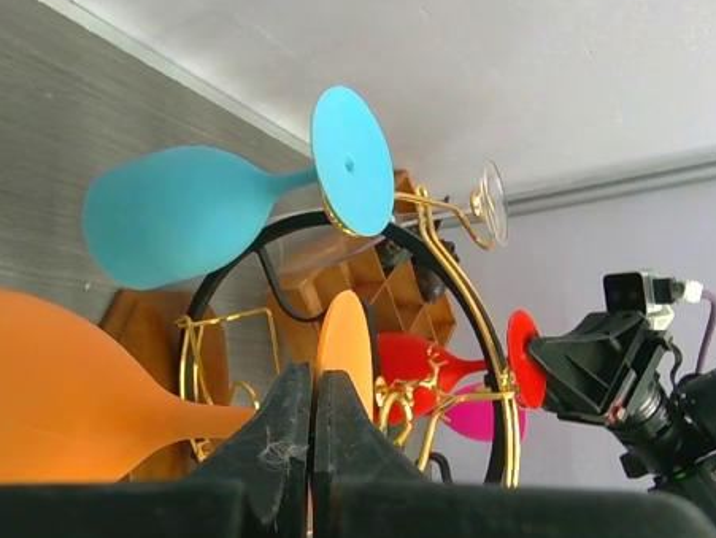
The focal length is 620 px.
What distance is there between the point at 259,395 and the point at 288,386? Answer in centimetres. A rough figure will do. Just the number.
51
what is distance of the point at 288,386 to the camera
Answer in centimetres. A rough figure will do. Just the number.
13
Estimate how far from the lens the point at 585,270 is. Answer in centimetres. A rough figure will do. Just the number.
96
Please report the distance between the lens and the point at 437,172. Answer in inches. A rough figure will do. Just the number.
36
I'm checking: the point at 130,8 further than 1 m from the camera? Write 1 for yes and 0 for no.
0
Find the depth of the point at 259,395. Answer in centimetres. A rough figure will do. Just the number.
62
